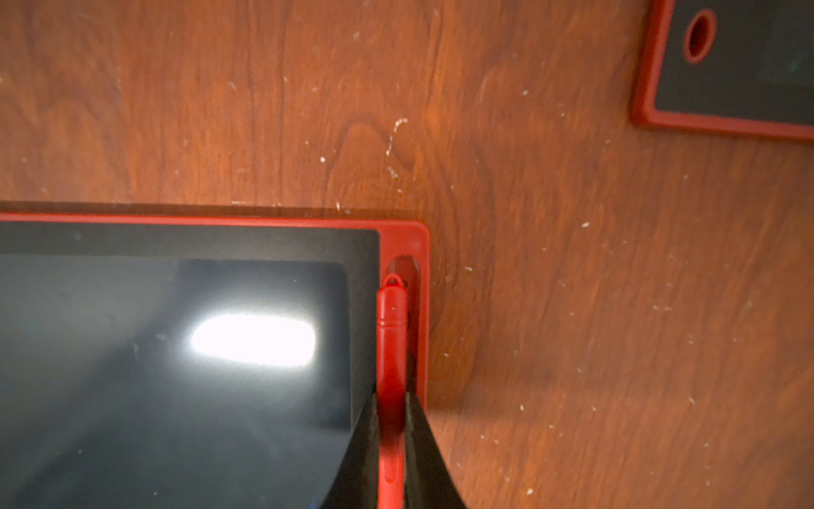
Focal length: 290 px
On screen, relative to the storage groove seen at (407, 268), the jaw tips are lower.
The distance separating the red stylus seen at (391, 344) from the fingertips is 29 millimeters.
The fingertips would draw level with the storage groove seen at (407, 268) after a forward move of 14 millimeters.
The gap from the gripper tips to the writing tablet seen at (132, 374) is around 89 millimeters.
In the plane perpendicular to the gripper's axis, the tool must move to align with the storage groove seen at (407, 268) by 3 millimeters to the right and 44 millimeters up.
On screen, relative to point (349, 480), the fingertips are higher.
